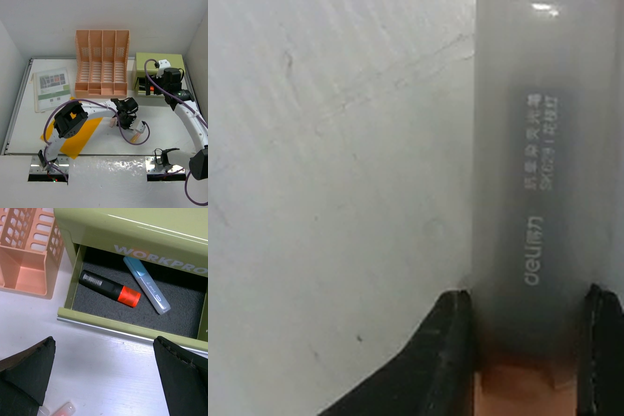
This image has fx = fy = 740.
What's the length of the vector from the spot at (x=259, y=308) to the slim peach highlighter at (x=546, y=146) (centimeters)?
Roughly 7.8 cm

Looking at this photo, what's the depth of the slim peach highlighter at (x=546, y=146) (centimeters)?
Roughly 12.5 cm

Please report the distance between the lens and the spot at (x=488, y=45). Answer in centimeters.
Roughly 12.4 cm

